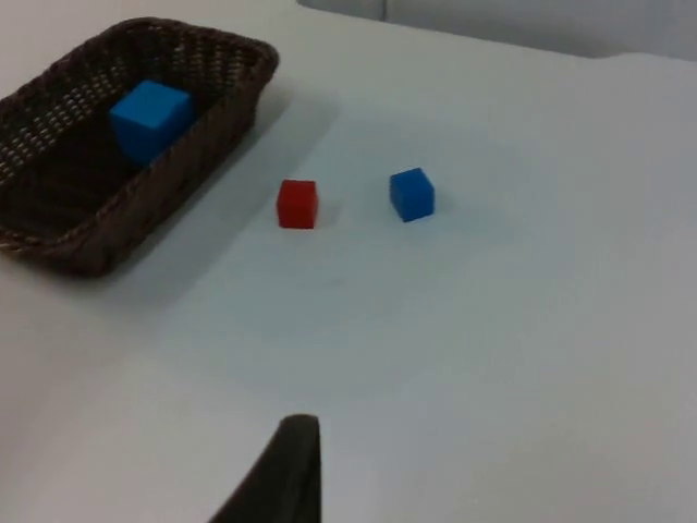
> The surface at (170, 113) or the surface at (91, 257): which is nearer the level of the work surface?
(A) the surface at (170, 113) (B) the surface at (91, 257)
B
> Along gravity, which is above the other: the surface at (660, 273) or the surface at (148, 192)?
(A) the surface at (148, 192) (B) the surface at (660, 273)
A
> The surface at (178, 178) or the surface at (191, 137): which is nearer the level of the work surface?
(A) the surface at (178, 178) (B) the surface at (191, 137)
A
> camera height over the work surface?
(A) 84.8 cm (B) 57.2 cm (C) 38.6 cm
C
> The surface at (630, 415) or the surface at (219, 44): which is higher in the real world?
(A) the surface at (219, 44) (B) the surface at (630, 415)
A
